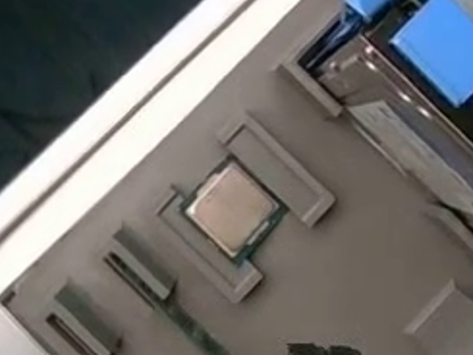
viewer distance to the processor chip at (234,211) = 0.340m
breadth of the processor chip at (234,211) = 0.036m
